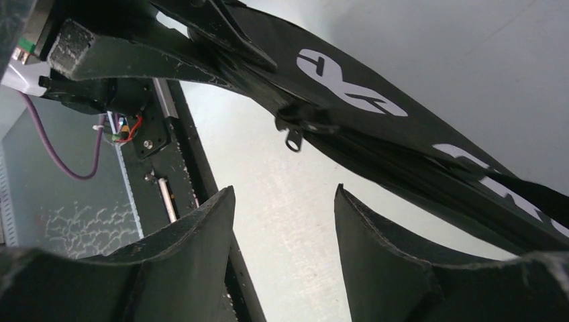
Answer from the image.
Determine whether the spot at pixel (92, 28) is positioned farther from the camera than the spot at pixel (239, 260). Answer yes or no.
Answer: No
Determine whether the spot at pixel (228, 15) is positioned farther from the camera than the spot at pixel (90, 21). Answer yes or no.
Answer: Yes
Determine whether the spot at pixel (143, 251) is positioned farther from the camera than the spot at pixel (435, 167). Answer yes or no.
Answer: No
